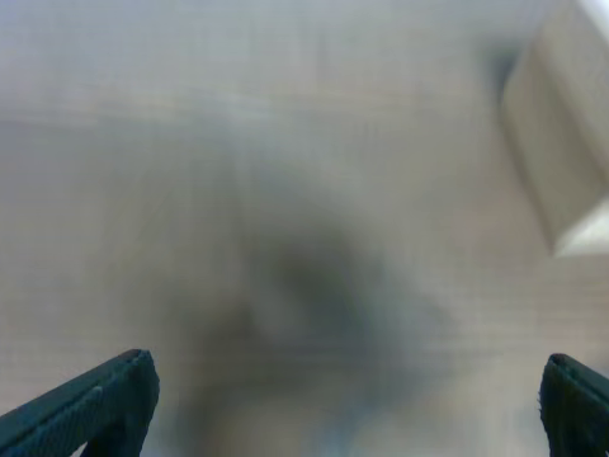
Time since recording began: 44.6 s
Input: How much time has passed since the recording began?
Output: 44.6 seconds
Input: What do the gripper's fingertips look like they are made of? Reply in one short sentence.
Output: They look like black rubber or plastic.
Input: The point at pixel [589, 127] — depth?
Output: 8 in
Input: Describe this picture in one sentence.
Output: A blurry close view of a shiny greyish-brown surface with soft reflections, with a pale box-like object at the upper right and dark gripper tips at the two lower corners.
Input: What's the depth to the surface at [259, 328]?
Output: 9 in
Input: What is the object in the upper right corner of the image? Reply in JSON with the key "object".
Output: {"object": "pale box-like object"}
